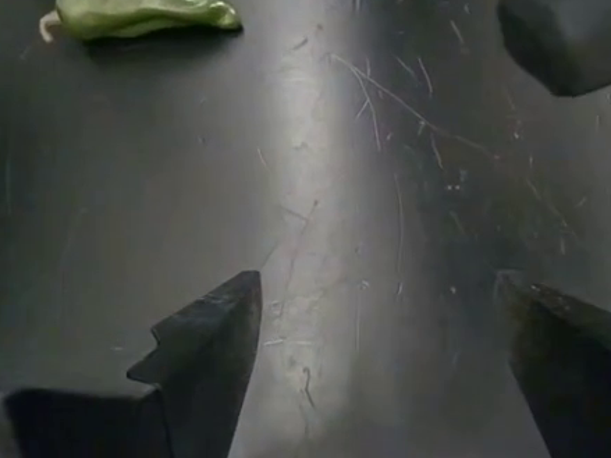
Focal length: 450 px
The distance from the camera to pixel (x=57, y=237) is 29.1 centimetres.
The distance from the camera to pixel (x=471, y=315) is 24.1 centimetres.
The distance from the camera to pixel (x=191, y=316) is 8.2 centimetres.
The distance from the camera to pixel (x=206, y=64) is 33.2 centimetres.
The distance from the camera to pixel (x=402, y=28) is 32.6 centimetres.
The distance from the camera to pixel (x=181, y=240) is 28.0 centimetres.
